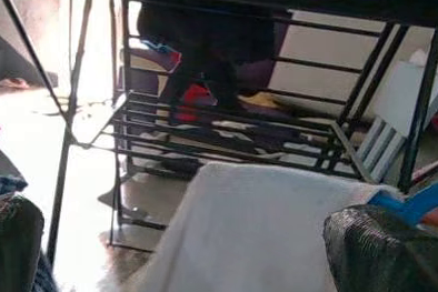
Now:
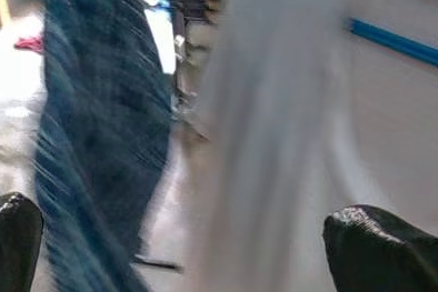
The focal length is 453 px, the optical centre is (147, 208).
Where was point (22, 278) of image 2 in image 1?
on the gripper
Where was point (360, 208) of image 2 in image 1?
on the gripper
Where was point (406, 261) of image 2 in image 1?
on the gripper
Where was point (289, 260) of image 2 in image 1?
out of view
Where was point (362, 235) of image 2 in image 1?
on the gripper
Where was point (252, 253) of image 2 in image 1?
out of view
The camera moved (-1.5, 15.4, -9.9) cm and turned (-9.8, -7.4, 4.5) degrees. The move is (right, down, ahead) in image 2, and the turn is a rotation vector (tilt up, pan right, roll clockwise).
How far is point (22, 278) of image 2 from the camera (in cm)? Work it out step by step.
In image 1: it moves with the camera, so can't triangulate
Depth ≈ 9.2 cm
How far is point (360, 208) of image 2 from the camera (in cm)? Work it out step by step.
In image 1: it moves with the camera, so can't triangulate
Depth ≈ 9.7 cm
